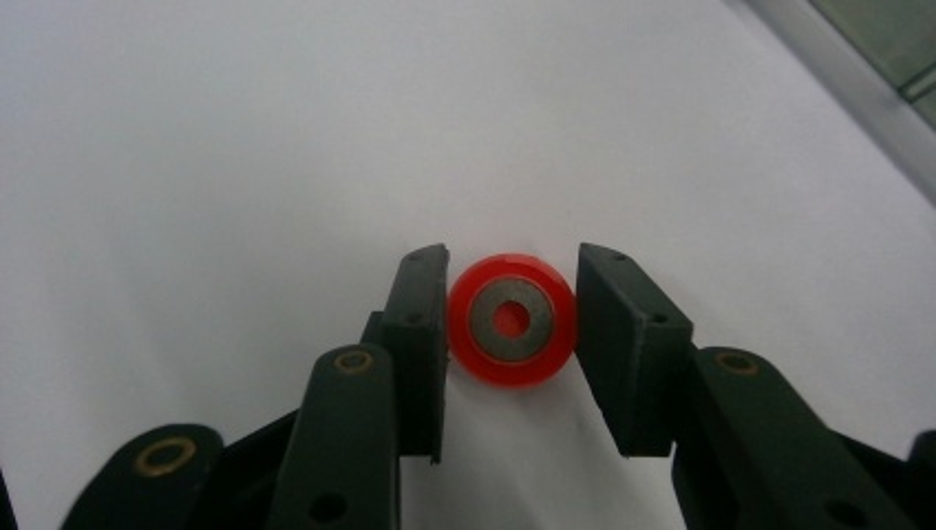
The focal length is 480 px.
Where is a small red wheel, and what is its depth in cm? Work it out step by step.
Position in the image: (511, 301)
Edges: (512, 255), (512, 385)
Apparent size = 385 − 255 = 130 px
Physical size ≈ 2.5 cm
Distance from the camera = focal length × physical size ÷ apparent size = 480 × 2.5 ÷ 130 = 9.2 cm
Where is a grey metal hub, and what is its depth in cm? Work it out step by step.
Position in the image: (508, 347)
Edges: (512, 279), (512, 361)
Apparent size = 361 − 279 = 82 px
Physical size ≈ 1.6 cm
Distance from the camera = focal length × physical size ÷ apparent size = 480 × 1.6 ÷ 82 = 9.4 cm
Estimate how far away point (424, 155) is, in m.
0.13
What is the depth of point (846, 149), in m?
0.13
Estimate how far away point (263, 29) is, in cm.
14.5
